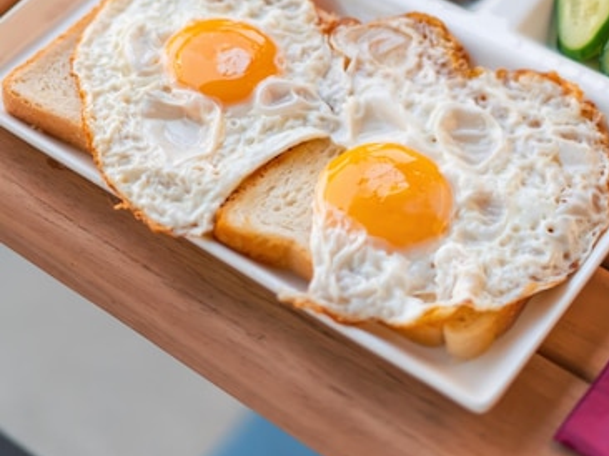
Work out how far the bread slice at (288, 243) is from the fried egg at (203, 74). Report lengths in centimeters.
8.7 cm

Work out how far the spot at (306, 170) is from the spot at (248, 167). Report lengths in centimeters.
2.7 cm

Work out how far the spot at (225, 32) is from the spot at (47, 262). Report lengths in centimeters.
12.2 cm

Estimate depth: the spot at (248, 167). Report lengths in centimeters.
Its depth is about 82.4 cm.

